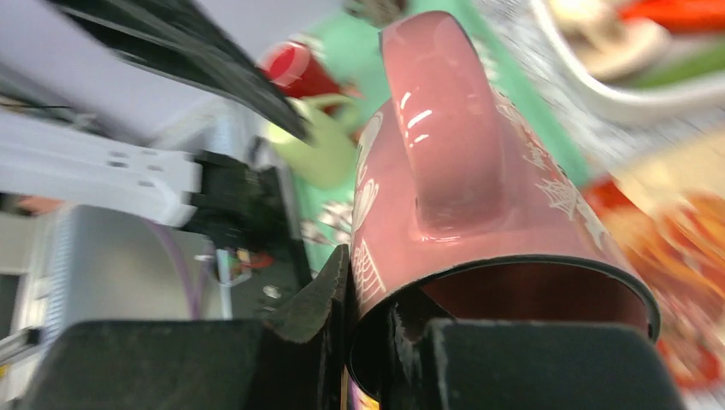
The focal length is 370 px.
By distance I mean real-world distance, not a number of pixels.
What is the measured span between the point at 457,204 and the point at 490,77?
0.42 metres

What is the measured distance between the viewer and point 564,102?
1.327 feet

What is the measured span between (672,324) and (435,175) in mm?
318

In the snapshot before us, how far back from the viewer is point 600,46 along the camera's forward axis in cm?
36.3

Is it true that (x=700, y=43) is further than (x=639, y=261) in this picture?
Yes

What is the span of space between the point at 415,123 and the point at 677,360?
1.082 feet

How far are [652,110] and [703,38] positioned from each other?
0.13 meters

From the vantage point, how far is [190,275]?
0.53 metres

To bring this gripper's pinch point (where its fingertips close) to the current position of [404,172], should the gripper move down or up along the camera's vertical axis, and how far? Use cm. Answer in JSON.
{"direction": "up", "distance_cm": 2.9}

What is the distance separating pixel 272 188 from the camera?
1.692ft

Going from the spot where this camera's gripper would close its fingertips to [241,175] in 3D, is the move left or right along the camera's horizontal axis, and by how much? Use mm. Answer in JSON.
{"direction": "left", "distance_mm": 135}

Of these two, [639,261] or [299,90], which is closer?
[639,261]

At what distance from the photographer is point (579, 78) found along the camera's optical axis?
32.4cm

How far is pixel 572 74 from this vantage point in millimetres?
342

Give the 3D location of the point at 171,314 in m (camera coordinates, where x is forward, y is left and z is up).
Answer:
(0.518, 0.275, -0.149)

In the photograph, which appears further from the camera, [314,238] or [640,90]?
[314,238]

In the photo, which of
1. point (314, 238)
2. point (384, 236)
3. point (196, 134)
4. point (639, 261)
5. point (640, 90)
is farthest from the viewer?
point (196, 134)

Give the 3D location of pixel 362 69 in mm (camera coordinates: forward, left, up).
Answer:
(539, 4, 204)

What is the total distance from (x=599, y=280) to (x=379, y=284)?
0.07 m

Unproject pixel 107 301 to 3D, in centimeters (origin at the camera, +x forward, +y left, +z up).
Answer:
(58.4, 41.3, -14.8)

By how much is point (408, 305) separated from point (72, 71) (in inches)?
27.36

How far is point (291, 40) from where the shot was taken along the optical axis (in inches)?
24.32

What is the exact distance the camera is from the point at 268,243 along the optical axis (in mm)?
471

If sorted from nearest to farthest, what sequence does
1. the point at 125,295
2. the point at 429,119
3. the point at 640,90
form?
the point at 429,119 < the point at 640,90 < the point at 125,295

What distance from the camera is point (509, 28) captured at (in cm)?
46.8

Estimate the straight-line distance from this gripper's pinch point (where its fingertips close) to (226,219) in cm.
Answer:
27.7

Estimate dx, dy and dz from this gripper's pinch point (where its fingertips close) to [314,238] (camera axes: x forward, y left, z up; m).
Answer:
(0.309, 0.063, -0.018)
